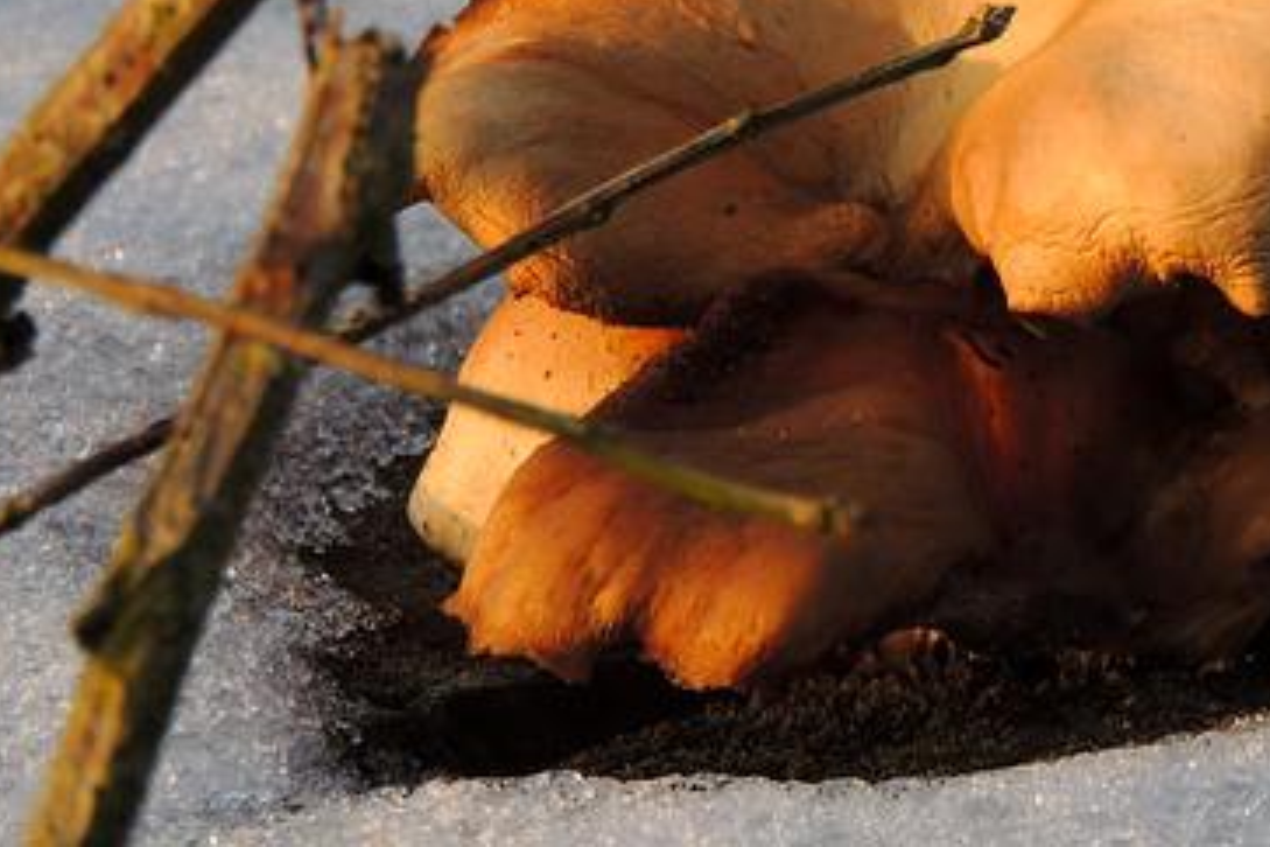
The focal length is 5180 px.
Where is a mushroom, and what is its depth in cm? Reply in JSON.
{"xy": [1054, 194], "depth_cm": 42.3}
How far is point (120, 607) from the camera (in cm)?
35.3
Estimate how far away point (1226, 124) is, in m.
0.417
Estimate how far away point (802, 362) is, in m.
0.451
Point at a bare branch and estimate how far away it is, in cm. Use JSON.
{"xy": [708, 148], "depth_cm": 40.8}
